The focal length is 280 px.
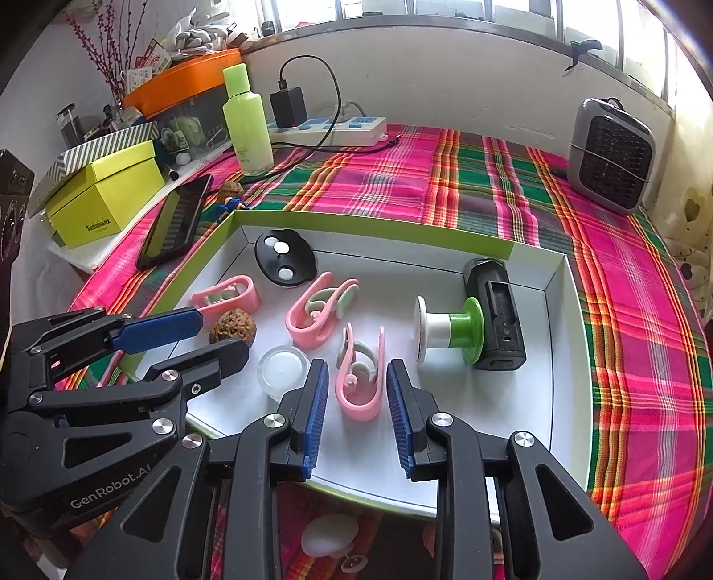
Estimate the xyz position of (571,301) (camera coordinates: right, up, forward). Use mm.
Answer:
(120, -1, 117)

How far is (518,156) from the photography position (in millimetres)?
305

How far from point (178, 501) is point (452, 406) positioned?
12.2 centimetres

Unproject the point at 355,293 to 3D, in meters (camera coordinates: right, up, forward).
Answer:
(0.001, 0.004, 0.164)

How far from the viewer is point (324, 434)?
0.400 feet

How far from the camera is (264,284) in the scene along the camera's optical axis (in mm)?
188

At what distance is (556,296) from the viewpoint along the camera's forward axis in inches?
5.36

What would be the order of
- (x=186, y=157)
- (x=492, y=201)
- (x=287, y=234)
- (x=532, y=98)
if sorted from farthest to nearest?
(x=186, y=157) → (x=532, y=98) → (x=492, y=201) → (x=287, y=234)

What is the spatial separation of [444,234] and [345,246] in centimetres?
6.9

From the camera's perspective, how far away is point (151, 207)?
33.5cm

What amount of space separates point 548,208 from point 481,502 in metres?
0.285

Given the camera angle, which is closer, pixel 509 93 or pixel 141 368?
pixel 141 368

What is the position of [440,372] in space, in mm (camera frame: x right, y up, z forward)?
(45, -38, 135)

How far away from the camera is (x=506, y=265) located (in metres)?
0.154

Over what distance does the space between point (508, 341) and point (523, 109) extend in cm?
48.9

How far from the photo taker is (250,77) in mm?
444

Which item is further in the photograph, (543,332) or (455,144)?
(455,144)

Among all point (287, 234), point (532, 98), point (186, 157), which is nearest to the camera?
point (287, 234)

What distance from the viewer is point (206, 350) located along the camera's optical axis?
0.354 feet

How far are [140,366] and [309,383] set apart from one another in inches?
4.72

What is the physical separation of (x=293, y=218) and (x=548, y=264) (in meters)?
0.174

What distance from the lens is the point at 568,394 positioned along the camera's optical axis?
0.327 feet
